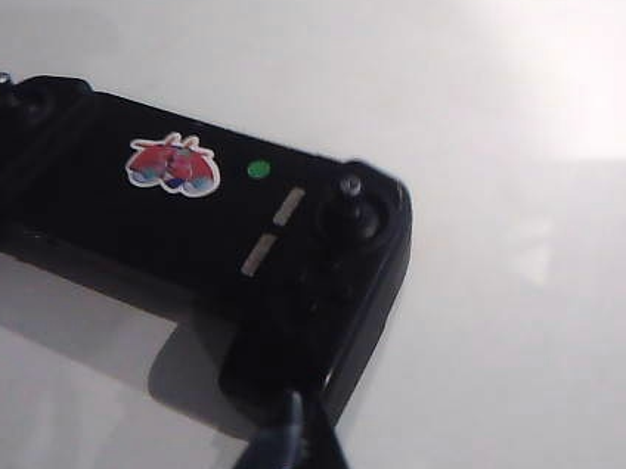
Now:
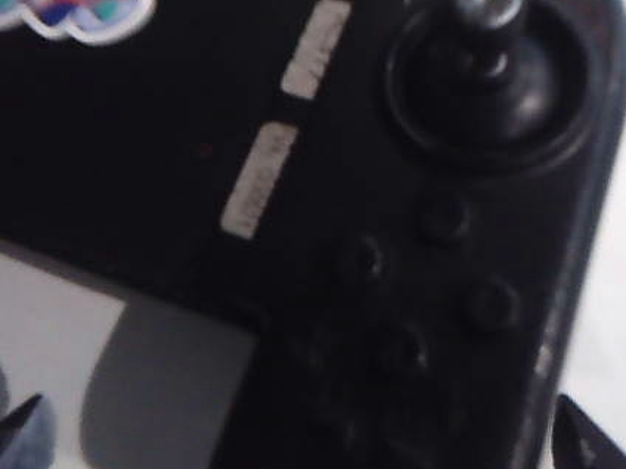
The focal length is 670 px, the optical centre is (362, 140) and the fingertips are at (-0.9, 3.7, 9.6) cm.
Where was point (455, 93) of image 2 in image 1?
[341, 221]
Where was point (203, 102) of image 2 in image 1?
[237, 223]
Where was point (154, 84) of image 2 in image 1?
[217, 215]
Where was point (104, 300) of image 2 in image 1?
[167, 322]
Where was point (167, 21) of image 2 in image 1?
[225, 190]
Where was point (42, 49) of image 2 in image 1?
[167, 197]
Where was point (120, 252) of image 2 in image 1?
[197, 277]
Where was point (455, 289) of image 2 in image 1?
[331, 285]
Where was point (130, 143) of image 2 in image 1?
[204, 237]
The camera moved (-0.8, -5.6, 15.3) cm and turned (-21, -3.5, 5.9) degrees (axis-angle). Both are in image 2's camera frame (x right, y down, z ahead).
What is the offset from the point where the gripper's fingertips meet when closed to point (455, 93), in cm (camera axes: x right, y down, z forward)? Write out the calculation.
In image 1: (341, 221)
Lens distortion: small
With the camera's turn undone = (341, 221) rotated by (21, 3.5, -5.9) degrees = (378, -28)
Shift in y = -28 - 93 = -121 px
Pixels from centre = -28 - 140 = -168 px
Depth = (focal length * move down - pixels from centre * move ahead) / shift = (670 * (-5.6) - (-168) * 15.3) / (-121) = (-3752 - (-2570.4)) / (-121) = -1181.6 / (-121) = 9.8 cm
Right of the camera = (x - centre x) * depth / focal length = (455 - 362) * 9.8 / 670 = 1.4 cm
Down from the camera = (y - centre y) * depth / focal length = (93 - 140) * 9.8 / 670 = -0.7 cm
From the fingertips = (right, down, depth) - fingertips = (1.4, -0.7, 9.8) - (-0.9, 3.7, 9.6) = (2.3, -4.4, 0.2) cm
If I closed now, would that point be between the fingertips? no
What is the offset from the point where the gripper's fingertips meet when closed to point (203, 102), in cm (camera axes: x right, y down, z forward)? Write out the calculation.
In image 1: (237, 223)
Lens distortion: small
With the camera's turn undone = (237, 223) rotated by (21, 3.5, -5.9) degrees = (274, -15)
Shift in y = -15 - 102 = -117 px
Pixels from centre = -15 - 140 = -155 px
Depth = (focal length * move down - pixels from centre * move ahead) / shift = (670 * (-5.6) - (-155) * 15.3) / (-117) = (-3752 - (-2371.5)) / (-117) = -1380.5 / (-117) = 11.8 cm
Right of the camera = (x - centre x) * depth / focal length = (203 - 362) * 11.8 / 670 = -2.8 cm
Down from the camera = (y - centre y) * depth / focal length = (102 - 140) * 11.8 / 670 = -0.7 cm
From the fingertips = (right, down, depth) - fingertips = (-2.8, -0.7, 11.8) - (-0.9, 3.7, 9.6) = (-1.9, -4.4, 2.2) cm
If I closed now, would that point be between the fingertips? no
